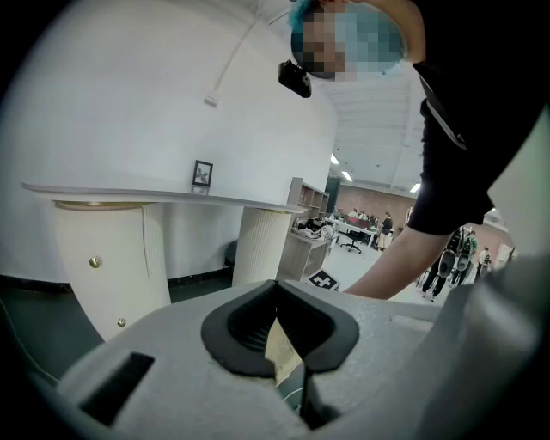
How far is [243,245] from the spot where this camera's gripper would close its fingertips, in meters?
0.616

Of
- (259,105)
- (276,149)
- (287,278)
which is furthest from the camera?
(287,278)

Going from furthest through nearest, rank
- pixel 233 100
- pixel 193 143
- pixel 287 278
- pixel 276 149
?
pixel 287 278 > pixel 276 149 > pixel 233 100 > pixel 193 143

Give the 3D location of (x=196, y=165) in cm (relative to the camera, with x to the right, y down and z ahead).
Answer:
(-47.3, -31.6, 68.6)

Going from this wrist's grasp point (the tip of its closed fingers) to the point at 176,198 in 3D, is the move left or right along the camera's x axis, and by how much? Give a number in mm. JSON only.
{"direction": "left", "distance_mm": 230}

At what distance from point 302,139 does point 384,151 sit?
2841 mm

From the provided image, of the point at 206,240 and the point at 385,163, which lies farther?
the point at 385,163

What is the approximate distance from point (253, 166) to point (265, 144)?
9.00 inches

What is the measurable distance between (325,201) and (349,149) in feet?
7.844

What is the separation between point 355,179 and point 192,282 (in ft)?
22.277

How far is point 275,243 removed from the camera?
2.274 feet

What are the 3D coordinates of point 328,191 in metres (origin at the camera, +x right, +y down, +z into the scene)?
(1.039, -0.504, 2.346)

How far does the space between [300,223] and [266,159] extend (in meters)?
0.801

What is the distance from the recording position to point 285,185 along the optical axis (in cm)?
133.9

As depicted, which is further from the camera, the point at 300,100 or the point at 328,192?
the point at 328,192

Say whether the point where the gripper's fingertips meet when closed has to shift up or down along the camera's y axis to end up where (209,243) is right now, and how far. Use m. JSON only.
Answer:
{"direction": "down", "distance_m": 0.142}

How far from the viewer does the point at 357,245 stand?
388.8 centimetres

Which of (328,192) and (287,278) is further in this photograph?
(328,192)

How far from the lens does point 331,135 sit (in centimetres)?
186.5

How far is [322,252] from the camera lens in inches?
68.41

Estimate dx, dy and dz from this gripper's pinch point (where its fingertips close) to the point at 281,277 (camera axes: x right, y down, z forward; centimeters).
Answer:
(6.4, 56.4, 115.3)

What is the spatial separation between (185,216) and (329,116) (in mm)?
2403

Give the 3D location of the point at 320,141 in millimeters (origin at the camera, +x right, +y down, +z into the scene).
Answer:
(674, -1105, 1660)

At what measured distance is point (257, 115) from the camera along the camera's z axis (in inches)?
34.50

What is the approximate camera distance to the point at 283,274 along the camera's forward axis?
130.8cm

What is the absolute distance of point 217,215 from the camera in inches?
35.14

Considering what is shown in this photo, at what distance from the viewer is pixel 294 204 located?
1397mm
